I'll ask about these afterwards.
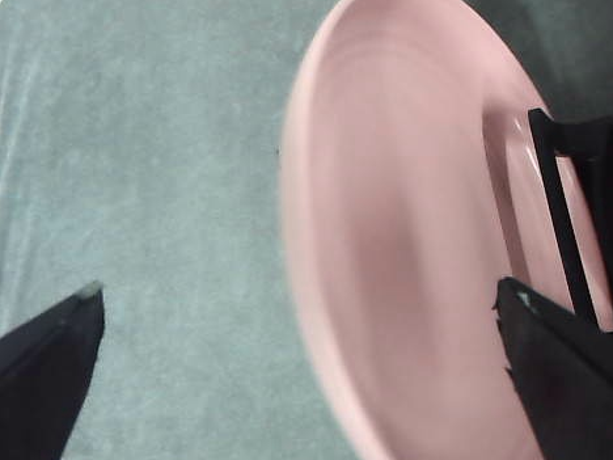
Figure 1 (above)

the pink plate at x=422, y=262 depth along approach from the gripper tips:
90 mm
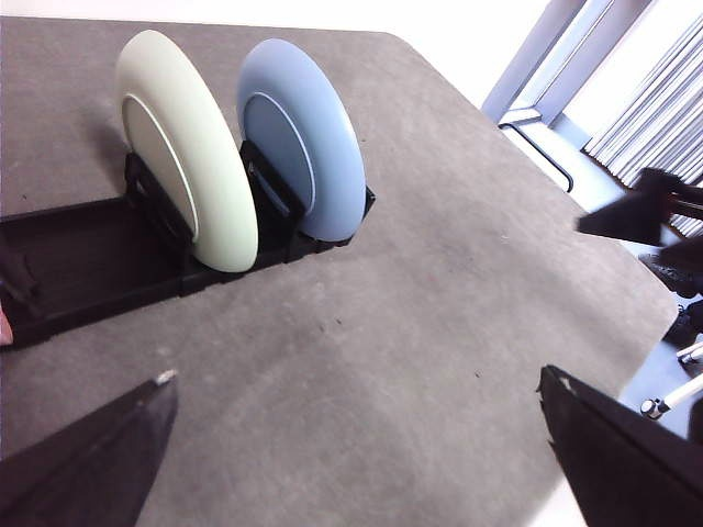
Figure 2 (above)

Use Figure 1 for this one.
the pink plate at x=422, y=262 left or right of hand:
right
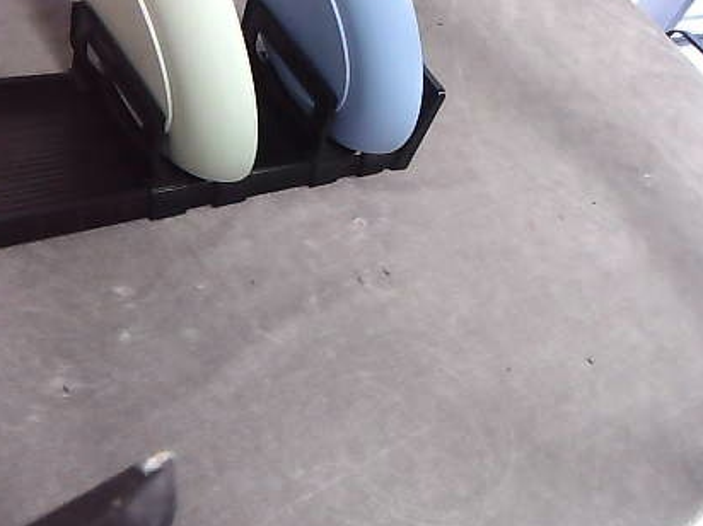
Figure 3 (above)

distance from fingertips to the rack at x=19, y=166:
432 mm
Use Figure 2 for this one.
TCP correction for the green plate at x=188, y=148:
left 115 mm and up 27 mm
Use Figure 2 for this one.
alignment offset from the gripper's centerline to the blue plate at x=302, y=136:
left 48 mm and up 26 mm
